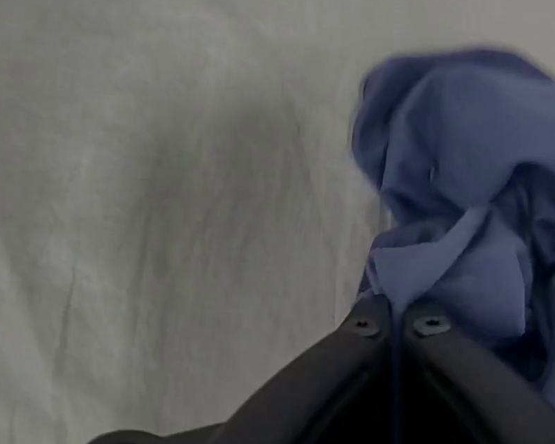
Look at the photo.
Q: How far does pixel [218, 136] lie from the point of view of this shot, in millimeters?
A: Around 202 mm.
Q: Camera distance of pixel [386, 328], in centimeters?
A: Roughly 9.4 cm.
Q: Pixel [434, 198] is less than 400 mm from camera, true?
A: yes
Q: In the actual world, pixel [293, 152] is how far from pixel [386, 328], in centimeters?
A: roughly 12.6 cm
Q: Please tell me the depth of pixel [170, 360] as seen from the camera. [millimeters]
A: Its depth is about 174 mm.
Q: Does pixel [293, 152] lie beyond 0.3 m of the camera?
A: no
